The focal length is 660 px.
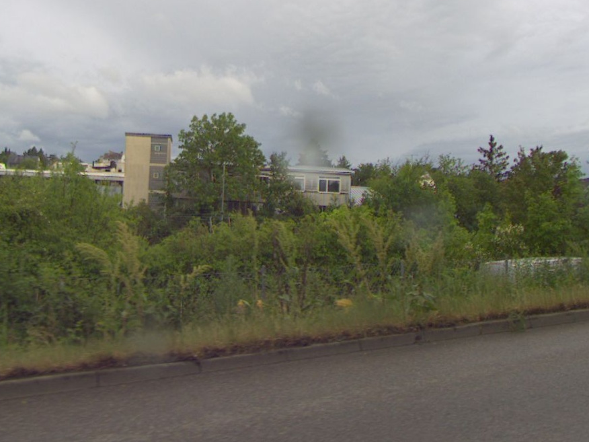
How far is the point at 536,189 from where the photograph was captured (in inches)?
1179

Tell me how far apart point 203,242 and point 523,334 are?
2008 cm

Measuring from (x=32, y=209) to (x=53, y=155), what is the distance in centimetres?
559

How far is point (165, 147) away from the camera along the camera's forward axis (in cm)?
7270

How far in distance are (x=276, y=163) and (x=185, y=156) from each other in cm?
942

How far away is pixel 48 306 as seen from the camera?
701 centimetres

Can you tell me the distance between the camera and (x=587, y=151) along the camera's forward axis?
31.3 metres

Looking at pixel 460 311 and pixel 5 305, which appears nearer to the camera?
pixel 5 305

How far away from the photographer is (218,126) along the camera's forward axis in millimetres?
69771

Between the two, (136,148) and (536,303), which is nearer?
(536,303)

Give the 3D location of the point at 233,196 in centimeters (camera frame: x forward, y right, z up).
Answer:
(7509, -703, 267)

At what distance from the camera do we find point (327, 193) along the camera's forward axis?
252 ft

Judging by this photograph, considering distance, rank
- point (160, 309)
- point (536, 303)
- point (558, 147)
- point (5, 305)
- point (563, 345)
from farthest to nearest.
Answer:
point (558, 147) > point (536, 303) > point (160, 309) > point (563, 345) > point (5, 305)

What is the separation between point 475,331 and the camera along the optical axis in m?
8.41

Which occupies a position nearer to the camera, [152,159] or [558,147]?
[152,159]

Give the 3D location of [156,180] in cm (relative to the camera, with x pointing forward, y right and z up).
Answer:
(6859, -1462, 406)

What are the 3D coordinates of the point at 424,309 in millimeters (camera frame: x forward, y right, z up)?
(8449, 1503, -1013)

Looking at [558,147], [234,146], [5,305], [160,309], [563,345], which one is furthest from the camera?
[558,147]

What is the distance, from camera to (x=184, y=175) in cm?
6688

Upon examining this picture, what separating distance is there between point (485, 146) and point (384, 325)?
238 feet

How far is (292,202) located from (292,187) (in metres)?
2.27

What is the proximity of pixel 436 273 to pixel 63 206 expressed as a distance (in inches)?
847

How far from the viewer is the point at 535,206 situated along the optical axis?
29.9m
